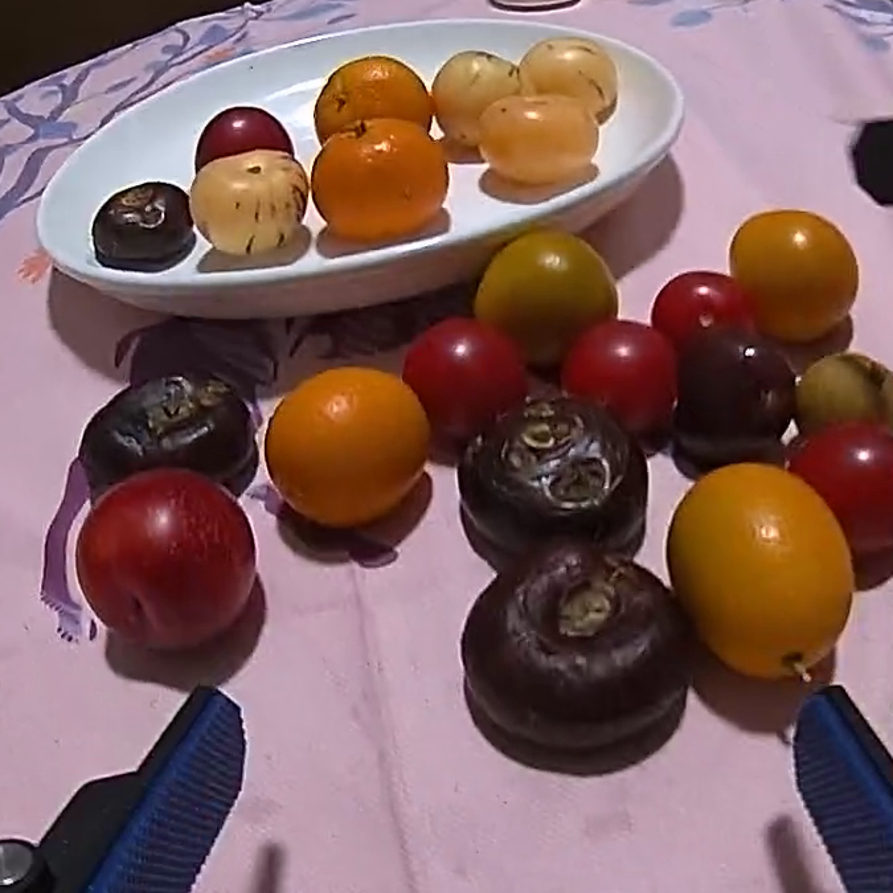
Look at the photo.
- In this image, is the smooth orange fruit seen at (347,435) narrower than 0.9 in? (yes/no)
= no
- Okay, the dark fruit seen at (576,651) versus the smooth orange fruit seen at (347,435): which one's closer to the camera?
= dark fruit
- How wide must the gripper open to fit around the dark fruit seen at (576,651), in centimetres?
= 4.1
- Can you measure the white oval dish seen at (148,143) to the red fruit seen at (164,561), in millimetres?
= 269
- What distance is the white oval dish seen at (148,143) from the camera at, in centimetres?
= 32.7
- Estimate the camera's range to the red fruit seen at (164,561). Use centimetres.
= 14.9
